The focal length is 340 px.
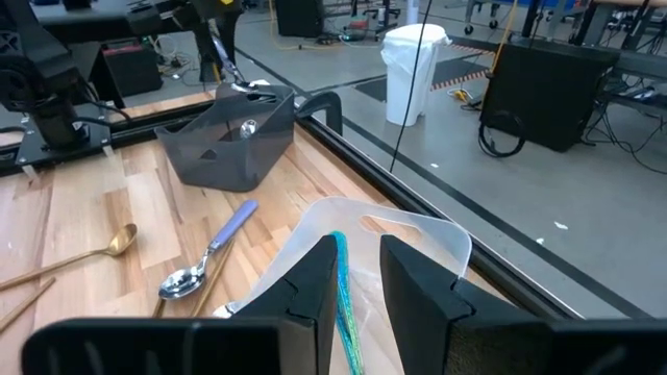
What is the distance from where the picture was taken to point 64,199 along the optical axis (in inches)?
18.04

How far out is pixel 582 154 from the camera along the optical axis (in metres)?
2.02

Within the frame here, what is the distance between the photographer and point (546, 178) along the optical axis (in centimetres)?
183.5

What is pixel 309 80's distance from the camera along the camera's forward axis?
315.4cm

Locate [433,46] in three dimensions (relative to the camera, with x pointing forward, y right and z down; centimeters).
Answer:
(201.8, 60.1, -85.5)

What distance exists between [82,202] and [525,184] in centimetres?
192.0

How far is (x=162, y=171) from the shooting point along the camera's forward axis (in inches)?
20.05

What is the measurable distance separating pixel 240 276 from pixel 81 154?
38.5 centimetres

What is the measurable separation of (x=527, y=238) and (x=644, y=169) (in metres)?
1.03

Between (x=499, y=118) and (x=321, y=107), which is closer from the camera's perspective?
(x=321, y=107)

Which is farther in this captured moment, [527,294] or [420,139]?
[420,139]

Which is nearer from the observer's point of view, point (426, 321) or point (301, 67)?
point (426, 321)

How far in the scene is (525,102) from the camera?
2.02 m

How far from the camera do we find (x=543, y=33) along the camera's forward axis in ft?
11.21

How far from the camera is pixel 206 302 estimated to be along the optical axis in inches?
12.65

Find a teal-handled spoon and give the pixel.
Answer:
[344,297]

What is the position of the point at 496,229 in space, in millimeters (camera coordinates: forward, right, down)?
(1529, 744, 186)

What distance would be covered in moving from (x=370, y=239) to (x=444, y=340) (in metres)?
0.27
